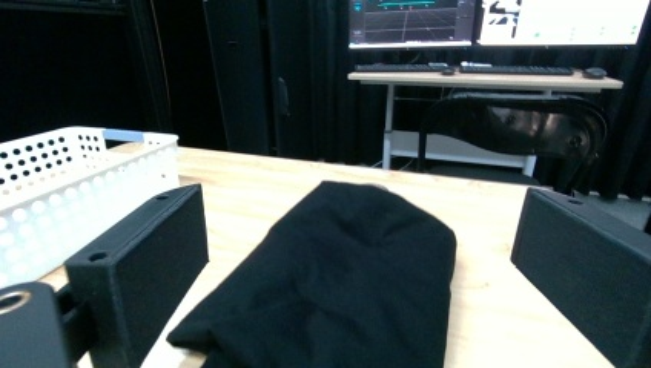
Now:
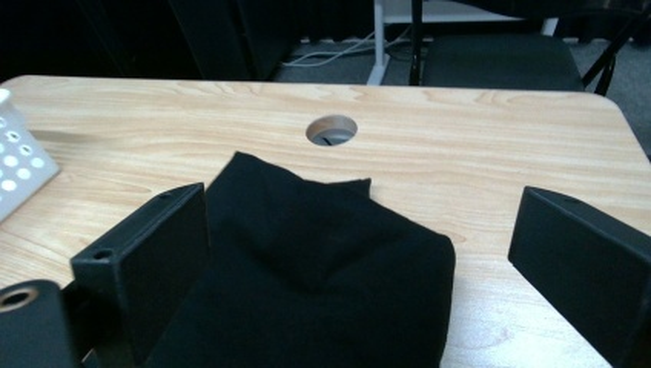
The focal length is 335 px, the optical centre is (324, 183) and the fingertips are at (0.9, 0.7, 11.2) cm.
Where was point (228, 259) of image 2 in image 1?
[324, 225]
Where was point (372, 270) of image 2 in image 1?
[410, 234]
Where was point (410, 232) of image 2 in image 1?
[430, 219]
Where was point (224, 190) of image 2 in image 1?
[321, 193]
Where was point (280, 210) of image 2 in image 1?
[357, 201]
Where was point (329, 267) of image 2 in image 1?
[385, 232]
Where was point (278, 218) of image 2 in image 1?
[356, 205]
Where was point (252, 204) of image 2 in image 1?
[340, 199]
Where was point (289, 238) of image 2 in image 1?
[362, 216]
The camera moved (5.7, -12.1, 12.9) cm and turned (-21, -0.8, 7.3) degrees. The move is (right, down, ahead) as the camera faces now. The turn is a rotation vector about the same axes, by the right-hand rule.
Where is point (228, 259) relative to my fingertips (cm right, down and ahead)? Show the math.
Match in image 1: (324, 225)
Lens distortion: small
Without the rotation = (324, 225) rotated by (21, 0.8, -7.3) degrees = (326, 100)
Parallax in y = 100 - 259 = -159 px
Pixels from centre = 100 - 183 = -83 px
Depth = (focal length · move down - pixels from centre · move ahead) / parallax = (335 · (-12.1) - (-83) · 12.9) / (-159) = (-4053.5 - (-1070.7)) / (-159) = -2982.8 / (-159) = 18.8 cm
Right of the camera = (x - centre x) · depth / focal length = (228 - 324) · 18.8 / 335 = -5.4 cm
Down from the camera = (y - centre y) · depth / focal length = (259 - 183) · 18.8 / 335 = 4.3 cm
Offset = (right, down, depth) - fingertips = (-5.4, 4.3, 18.8) - (0.9, 0.7, 11.2) = (-6.3, 3.6, 7.6) cm
Is that point where the fingertips would close? no
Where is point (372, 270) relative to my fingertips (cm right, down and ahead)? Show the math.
Match in image 1: (410, 234)
Lens distortion: small
Without the rotation = (410, 234) rotated by (21, 0.8, -7.3) degrees = (415, 98)
Parallax in y = 98 - 270 = -172 px
Pixels from centre = 98 - 183 = -85 px
Depth = (focal length · move down - pixels from centre · move ahead) / parallax = (335 · (-12.1) - (-85) · 12.9) / (-172) = (-4053.5 - (-1096.5)) / (-172) = -2957 / (-172) = 17.2 cm
Right of the camera = (x - centre x) · depth / focal length = (372 - 324) · 17.2 / 335 = 2.5 cm
Down from the camera = (y - centre y) · depth / focal length = (270 - 183) · 17.2 / 335 = 4.5 cm
Offset = (right, down, depth) - fingertips = (2.5, 4.5, 17.2) - (0.9, 0.7, 11.2) = (1.6, 3.8, 6.0) cm
Is that point where the fingertips would close? no
